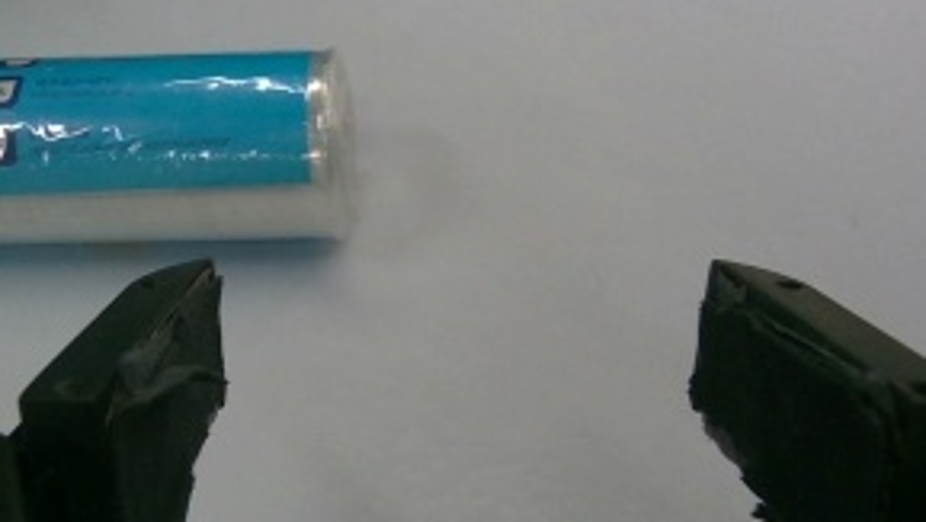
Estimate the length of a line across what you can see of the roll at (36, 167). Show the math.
Physical size ~ 5.4 cm
Opposite edges: (35, 58), (38, 240)
Size in the image = sqrt((38 - 35)**2 + (240 - 58)**2) = 182 px
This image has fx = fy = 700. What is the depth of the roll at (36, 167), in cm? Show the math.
Distance from the camera = focal length * physical size / size in the image = 700 * 5.4 / 182 = 20.8 cm
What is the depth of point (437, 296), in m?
0.218
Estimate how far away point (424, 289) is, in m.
0.219
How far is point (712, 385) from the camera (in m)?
0.092
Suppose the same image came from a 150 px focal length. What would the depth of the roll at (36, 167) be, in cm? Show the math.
Distance from the camera = focal length * physical size / size in the image = 150 * 5.4 / 182 = 4.5 cm
